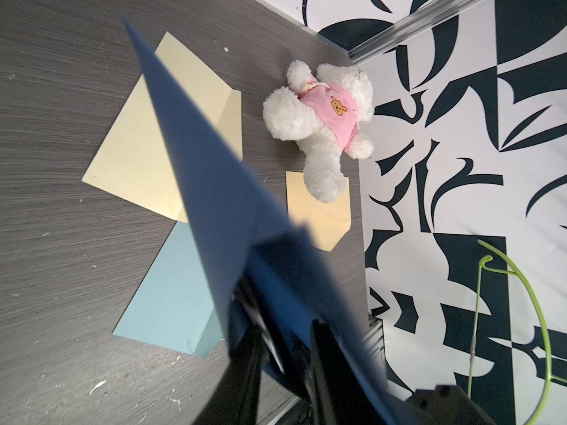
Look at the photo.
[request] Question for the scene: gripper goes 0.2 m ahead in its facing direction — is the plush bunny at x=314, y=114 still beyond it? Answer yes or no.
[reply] yes
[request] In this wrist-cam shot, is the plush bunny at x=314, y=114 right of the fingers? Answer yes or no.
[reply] yes
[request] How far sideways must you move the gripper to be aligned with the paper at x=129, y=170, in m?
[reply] 0.188 m to the left to line up with the paper at x=129, y=170.
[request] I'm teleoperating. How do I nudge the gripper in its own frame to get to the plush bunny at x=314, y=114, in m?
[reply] The fingertips will meet the plush bunny at x=314, y=114 after a gripper-frame move of 0.053 m to the right, 0.033 m up and 0.370 m forward.
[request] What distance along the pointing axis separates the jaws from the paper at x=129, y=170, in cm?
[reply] Roughly 21.5 cm ahead of the tips.
